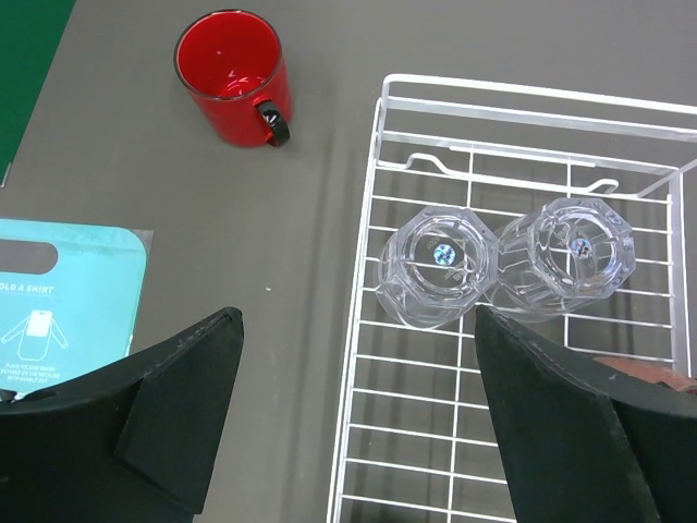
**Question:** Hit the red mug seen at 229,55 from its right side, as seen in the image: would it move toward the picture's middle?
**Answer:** no

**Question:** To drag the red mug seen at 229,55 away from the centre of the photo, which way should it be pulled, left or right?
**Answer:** left

